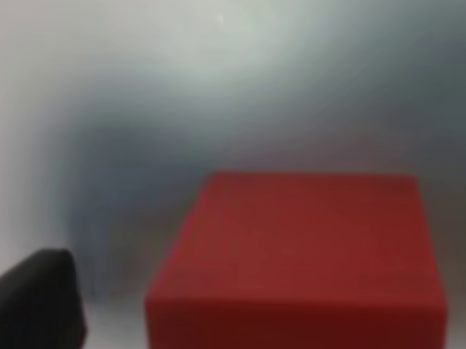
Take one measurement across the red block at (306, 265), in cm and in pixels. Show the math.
Physical size ≈ 3.9 cm
Endpoints: (165, 265), (434, 265)
Size in pixels = 434 - 165 = 269 px
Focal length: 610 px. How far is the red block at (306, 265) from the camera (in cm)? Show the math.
Distance from the camera = focal length · physical size / size in pixels = 610 · 3.9 / 269 = 8.8 cm
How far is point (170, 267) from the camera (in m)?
0.088
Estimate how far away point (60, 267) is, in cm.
11.1
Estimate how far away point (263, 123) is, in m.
0.114
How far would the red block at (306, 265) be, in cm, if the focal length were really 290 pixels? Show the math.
Distance from the camera = focal length · physical size / size in pixels = 290 · 3.9 / 269 = 4.2 cm
